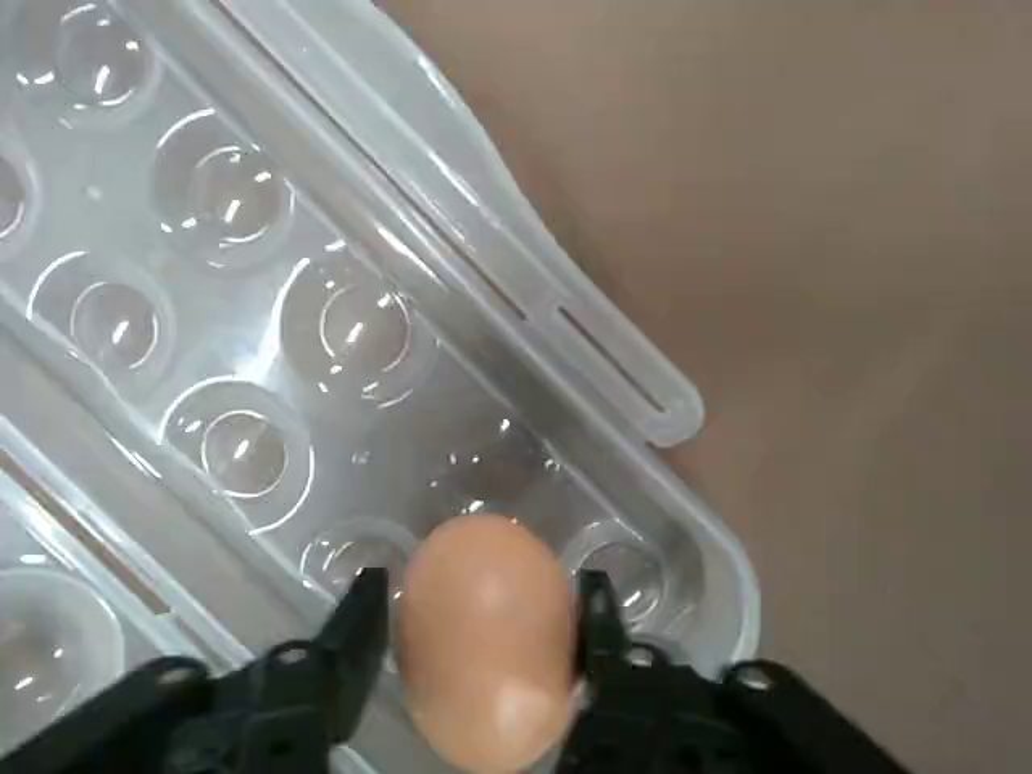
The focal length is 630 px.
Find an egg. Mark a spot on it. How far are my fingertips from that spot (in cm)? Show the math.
Where the fingertips would meet: at (485, 598), depth ≈ 15.6 cm
Egg: at (486, 616), depth ≈ 12.7 cm
Ahead = object depth - fingertip depth = 12.7 - 15.6 = -2.9 cm
Right of the fingertips ≈ 0.2 cm
Down from the fingertips ≈ -0.6 cm
Distance = √(ahead² + right² + down²) = √((-2.9)² + 0.2² + (-0.6)²) = 3.0 cm
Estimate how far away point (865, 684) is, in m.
0.17
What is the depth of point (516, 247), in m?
0.14
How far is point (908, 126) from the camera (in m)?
0.15
